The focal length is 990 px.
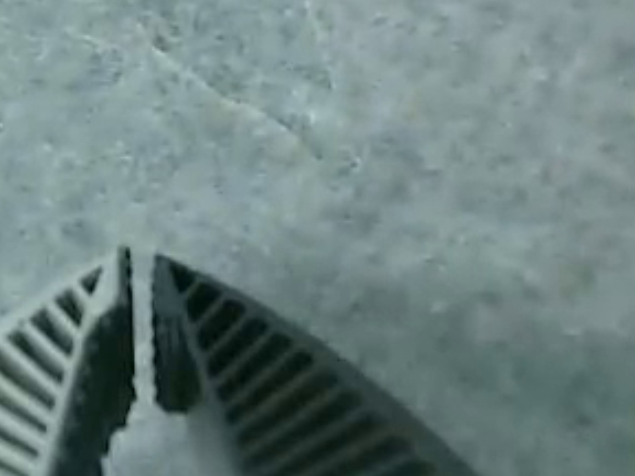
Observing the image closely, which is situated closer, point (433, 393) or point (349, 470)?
point (349, 470)

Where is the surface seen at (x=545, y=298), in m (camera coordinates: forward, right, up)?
(0.154, 0.033, -0.009)

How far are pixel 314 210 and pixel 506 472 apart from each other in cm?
4.6

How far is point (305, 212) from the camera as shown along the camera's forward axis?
0.153m

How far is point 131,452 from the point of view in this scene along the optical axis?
0.141 metres

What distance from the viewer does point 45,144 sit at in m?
0.151

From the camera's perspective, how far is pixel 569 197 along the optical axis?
0.157 metres

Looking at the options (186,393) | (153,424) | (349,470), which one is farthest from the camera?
(153,424)

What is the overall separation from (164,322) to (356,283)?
0.042 meters

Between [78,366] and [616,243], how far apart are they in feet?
0.288

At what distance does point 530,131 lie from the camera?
15.8 centimetres

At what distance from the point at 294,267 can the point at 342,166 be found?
0.057 feet

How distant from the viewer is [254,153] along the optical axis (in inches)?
6.04

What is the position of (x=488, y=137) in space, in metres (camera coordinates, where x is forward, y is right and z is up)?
(0.157, 0.026, 0.016)

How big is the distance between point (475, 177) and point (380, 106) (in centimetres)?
1.8

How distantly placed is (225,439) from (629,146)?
9.0cm

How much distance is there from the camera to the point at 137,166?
0.152 meters

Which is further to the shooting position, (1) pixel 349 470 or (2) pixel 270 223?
(2) pixel 270 223

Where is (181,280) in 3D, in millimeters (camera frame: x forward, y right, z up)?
(124, -17, -5)

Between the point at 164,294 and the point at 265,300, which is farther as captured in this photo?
the point at 265,300

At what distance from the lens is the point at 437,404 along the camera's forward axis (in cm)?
15.0

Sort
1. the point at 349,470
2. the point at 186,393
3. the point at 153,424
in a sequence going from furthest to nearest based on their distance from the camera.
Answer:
the point at 153,424 → the point at 186,393 → the point at 349,470

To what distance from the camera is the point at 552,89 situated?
159 mm
